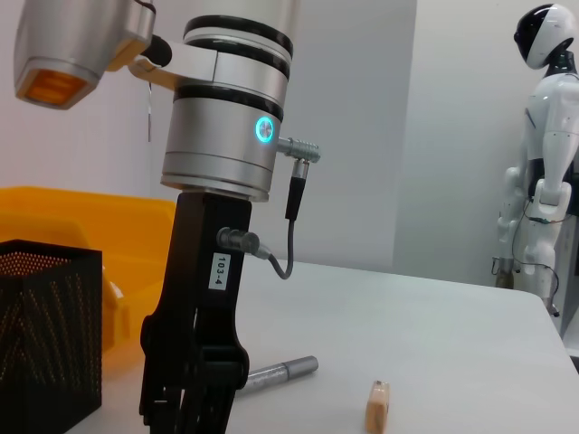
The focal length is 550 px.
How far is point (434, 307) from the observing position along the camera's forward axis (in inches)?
25.28

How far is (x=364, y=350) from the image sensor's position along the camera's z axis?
0.507 metres

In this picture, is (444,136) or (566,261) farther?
(444,136)

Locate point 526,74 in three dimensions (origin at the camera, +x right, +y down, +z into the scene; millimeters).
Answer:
(1029, -614, 2360)

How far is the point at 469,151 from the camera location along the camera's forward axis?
2.447m

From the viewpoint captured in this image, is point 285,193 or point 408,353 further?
point 285,193

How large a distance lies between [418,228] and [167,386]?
2365mm

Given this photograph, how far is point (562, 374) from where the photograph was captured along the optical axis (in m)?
0.479

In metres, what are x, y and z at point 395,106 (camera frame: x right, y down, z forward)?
(0.162, -0.163, 0.798)

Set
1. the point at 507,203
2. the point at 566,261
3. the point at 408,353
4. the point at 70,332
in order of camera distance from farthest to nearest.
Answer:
the point at 507,203, the point at 566,261, the point at 408,353, the point at 70,332

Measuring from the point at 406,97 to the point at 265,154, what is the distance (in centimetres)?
56.2

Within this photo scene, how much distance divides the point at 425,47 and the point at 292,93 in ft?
5.901

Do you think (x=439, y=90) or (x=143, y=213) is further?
(x=439, y=90)

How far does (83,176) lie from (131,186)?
0.393 feet

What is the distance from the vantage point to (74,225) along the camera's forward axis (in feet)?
1.342

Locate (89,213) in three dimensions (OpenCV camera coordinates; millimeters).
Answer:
(-194, -5, 555)

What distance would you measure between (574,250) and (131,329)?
179.5 centimetres

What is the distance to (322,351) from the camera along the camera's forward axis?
50.0 cm

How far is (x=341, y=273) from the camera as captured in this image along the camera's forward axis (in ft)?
2.548

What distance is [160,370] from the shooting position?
0.934 ft

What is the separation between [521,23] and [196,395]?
2.059m

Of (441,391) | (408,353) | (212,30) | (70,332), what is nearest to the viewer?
(212,30)

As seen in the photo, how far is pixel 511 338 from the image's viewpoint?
22.06 inches
